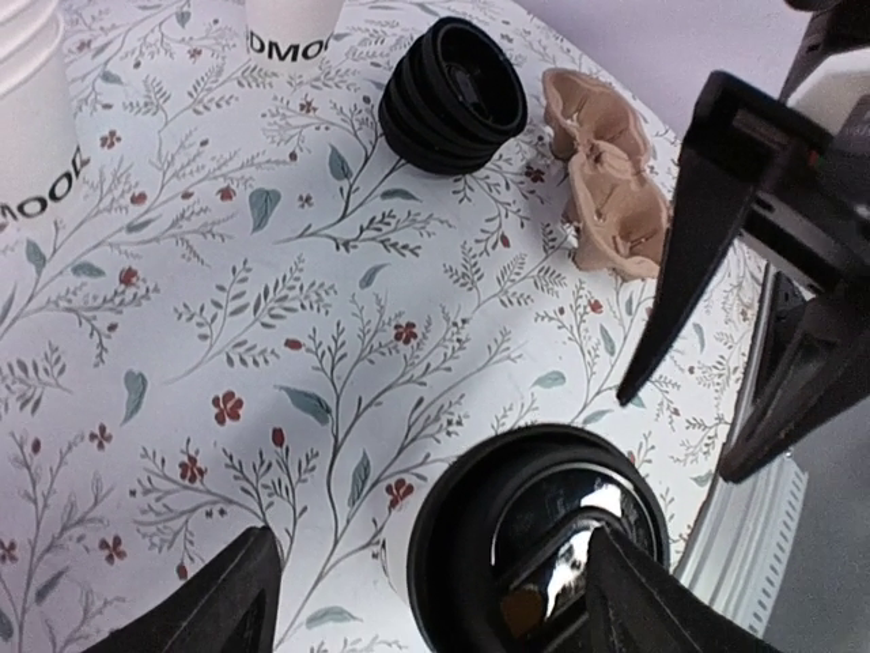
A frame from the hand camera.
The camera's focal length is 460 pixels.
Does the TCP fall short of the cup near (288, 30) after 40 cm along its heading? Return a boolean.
false
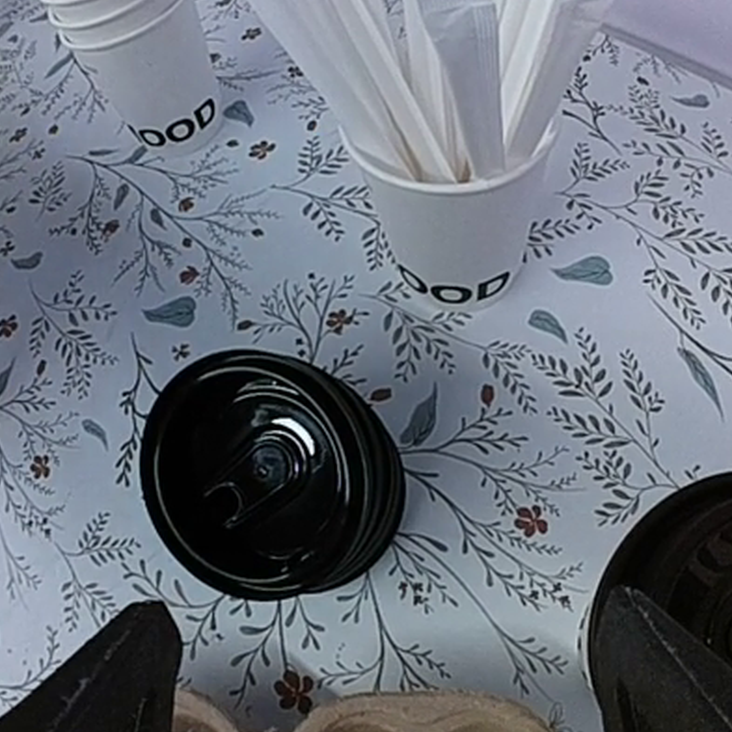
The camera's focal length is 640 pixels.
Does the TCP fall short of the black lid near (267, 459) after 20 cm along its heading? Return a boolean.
false
